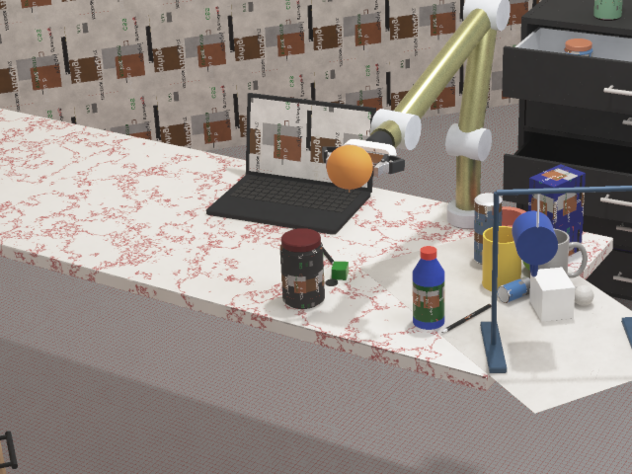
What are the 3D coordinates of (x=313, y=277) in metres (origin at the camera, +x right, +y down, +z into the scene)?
(-0.005, 0.075, 2.586)

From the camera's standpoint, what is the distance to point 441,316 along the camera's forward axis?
2528 millimetres

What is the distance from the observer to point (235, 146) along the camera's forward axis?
5191mm

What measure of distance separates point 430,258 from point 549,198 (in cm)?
33.1

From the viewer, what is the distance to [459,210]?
2887 millimetres

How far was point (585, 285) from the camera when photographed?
257.5cm

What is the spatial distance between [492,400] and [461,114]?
1.04 metres

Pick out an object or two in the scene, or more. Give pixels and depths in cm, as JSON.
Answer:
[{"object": "box", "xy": [552, 294], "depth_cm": 251.5}, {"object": "mug", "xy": [534, 240], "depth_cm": 236.1}]

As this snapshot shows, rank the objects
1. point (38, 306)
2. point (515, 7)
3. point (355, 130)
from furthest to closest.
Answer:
point (515, 7) > point (38, 306) > point (355, 130)

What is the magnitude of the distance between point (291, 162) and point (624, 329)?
0.91 metres

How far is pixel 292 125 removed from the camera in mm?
3077

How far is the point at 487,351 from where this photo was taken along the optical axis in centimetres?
243.2

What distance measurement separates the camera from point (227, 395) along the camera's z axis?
12.065 feet

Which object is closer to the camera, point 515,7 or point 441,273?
point 441,273

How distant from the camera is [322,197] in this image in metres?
3.02

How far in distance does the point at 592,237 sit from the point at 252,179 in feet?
2.52

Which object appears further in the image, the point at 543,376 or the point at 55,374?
the point at 55,374

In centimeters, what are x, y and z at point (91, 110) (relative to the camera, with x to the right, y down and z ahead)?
(-79.4, -44.8, 497.0)
